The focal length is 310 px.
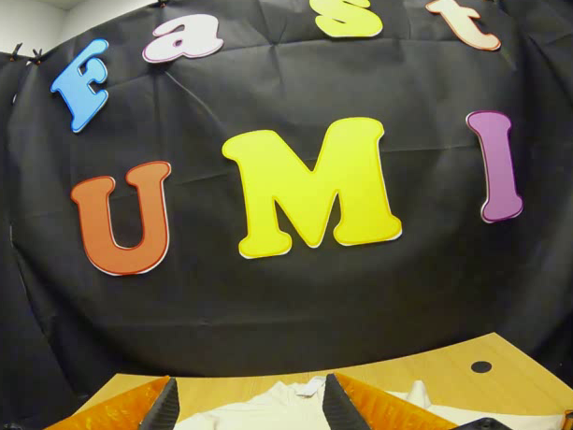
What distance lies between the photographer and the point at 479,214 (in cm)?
58.3

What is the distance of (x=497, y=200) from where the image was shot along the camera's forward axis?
569 millimetres

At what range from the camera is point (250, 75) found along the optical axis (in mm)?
626

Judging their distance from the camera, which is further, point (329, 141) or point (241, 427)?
point (329, 141)

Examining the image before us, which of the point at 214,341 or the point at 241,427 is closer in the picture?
the point at 241,427

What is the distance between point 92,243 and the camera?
64.9 centimetres

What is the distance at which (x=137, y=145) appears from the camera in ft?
2.149

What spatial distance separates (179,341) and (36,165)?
2.324 ft

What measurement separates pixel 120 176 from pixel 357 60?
2.154ft

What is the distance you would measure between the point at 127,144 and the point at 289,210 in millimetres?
447

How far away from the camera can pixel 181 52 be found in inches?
25.01

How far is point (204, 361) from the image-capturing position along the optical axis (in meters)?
0.633

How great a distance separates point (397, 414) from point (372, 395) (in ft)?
0.064

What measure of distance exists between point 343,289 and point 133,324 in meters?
0.530

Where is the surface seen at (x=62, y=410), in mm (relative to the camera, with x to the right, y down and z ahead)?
(-739, 715, 568)

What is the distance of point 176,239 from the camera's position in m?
0.633

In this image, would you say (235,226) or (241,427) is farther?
(235,226)

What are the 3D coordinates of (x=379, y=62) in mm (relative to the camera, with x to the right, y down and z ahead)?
(232, -425, 614)

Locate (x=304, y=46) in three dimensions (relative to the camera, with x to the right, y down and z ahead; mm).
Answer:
(55, -470, 622)

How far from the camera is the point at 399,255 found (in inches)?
23.55

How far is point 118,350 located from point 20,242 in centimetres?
47.8
